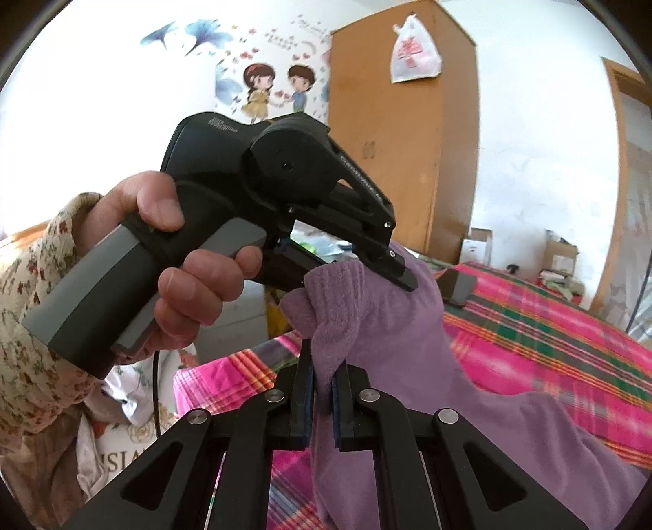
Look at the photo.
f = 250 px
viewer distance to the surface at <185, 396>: 0.216 m
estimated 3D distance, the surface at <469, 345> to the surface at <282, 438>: 0.328 m
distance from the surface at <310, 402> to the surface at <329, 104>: 1.818 m
